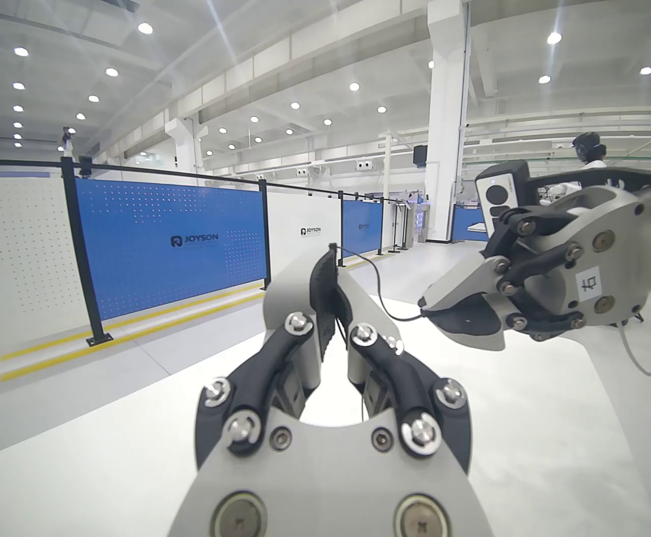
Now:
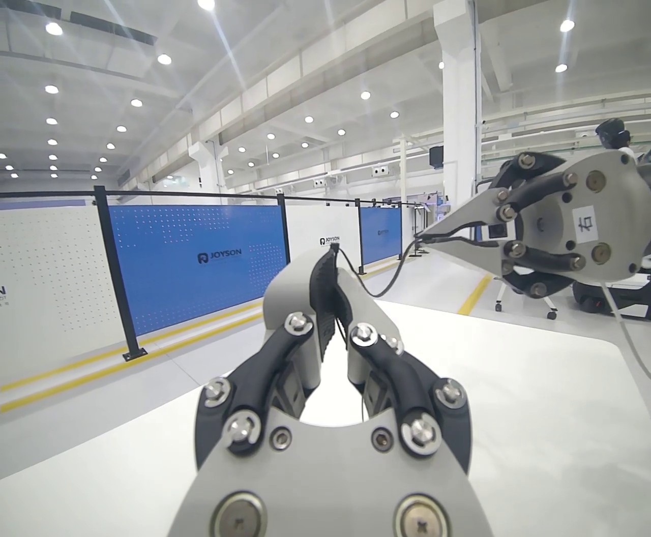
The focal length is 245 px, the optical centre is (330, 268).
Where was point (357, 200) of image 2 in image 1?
[340, 192]
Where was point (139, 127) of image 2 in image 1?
[113, 99]
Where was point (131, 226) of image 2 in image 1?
[99, 202]
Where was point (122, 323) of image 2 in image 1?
[86, 306]
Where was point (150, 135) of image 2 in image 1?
[124, 107]
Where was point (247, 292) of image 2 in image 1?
[222, 279]
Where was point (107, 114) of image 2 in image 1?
[79, 82]
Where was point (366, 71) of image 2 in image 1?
[357, 62]
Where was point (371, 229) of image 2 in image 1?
[352, 222]
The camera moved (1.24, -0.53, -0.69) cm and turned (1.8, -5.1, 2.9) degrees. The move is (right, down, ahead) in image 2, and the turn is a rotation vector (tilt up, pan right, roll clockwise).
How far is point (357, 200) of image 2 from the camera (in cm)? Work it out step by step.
Same point in image 1: (340, 192)
Lens distortion: small
Without the rotation = (340, 192) rotated by (-1.8, 5.1, -2.9) degrees = (358, 199)
Shift in x = 358 - 357 = 1 px, too small to triangulate
Depth: about 353.8 cm
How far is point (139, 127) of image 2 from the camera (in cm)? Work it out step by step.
Same point in image 1: (113, 99)
Lens distortion: too large to triangulate
Depth: about 506.7 cm
